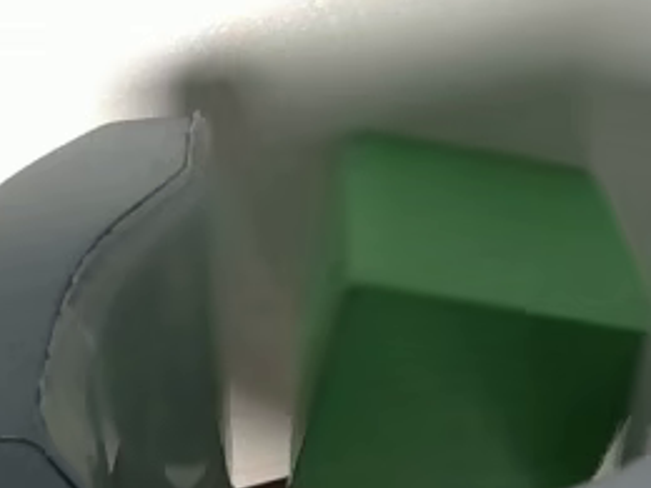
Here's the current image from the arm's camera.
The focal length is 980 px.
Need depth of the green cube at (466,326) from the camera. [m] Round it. Approximately 0.12 metres.
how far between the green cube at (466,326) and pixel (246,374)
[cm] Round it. Approximately 7 centimetres.
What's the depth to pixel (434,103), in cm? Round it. Approximately 15 centimetres.
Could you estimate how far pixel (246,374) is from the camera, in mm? Approximately 182 millimetres.
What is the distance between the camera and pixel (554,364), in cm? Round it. Approximately 12 centimetres.
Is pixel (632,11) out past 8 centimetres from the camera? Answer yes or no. Yes.
